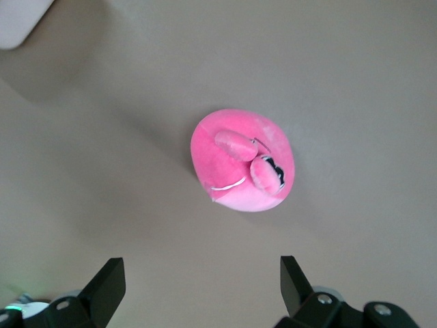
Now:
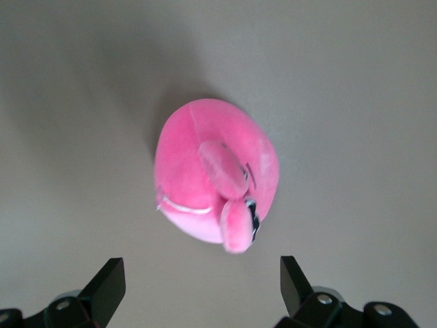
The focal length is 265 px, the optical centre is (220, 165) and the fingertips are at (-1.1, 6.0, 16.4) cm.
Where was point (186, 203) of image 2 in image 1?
[227, 183]
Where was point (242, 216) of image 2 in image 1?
[264, 167]
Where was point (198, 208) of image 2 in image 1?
[236, 181]
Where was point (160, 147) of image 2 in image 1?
[194, 158]
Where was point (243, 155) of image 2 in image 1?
[249, 133]
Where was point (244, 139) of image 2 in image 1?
[244, 123]
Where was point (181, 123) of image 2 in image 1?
[199, 136]
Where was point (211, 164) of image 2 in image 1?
[225, 143]
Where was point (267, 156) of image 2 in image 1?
[268, 128]
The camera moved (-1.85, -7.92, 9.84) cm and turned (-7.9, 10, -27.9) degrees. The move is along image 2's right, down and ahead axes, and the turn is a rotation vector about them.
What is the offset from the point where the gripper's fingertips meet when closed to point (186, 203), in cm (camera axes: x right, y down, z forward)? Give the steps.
Same point in image 1: (227, 183)
Lens distortion: small
Without the rotation = (227, 183) rotated by (7.9, -10, 27.9) degrees = (182, 138)
Shift in y = 138 − 203 = -65 px
Pixels from centre = 138 − 165 = -27 px
Depth = (focal length × move down − pixels from centre × move ahead) / shift = (265 × (-7.92) − (-27) × 9.84) / (-65) = (-2098.8 − (-265.68)) / (-65) = -1833.12 / (-65) = 28.2 cm
Right of the camera = (x − centre x) × depth / focal length = (186 − 220) × 28.2 / 265 = -3.6 cm
Down from the camera = (y − centre y) × depth / focal length = (203 − 165) × 28.2 / 265 = 4.0 cm
From the fingertips = (right, down, depth) − fingertips = (-3.6, 4.0, 28.2) − (-1.1, 6.0, 16.4) = (-2.5, -2.0, 11.8) cm
Between the fingers? no
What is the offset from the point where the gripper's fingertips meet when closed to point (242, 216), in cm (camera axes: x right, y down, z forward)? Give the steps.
Same point in image 1: (264, 167)
Lens distortion: small
Without the rotation = (264, 167) rotated by (7.9, -10, 27.9) degrees = (222, 141)
Shift in y = 141 − 216 = -75 px
Pixels from centre = 141 − 165 = -24 px
Depth = (focal length × move down − pixels from centre × move ahead) / shift = (265 × (-7.92) − (-24) × 9.84) / (-75) = (-2098.8 − (-236.16)) / (-75) = -1862.64 / (-75) = 24.8 cm
Right of the camera = (x − centre x) × depth / focal length = (242 − 220) × 24.8 / 265 = 2.1 cm
Down from the camera = (y − centre y) × depth / focal length = (216 − 165) × 24.8 / 265 = 4.8 cm
From the fingertips = (right, down, depth) − fingertips = (2.1, 4.8, 24.8) − (-1.1, 6.0, 16.4) = (3.2, -1.2, 8.4) cm
Between the fingers? no
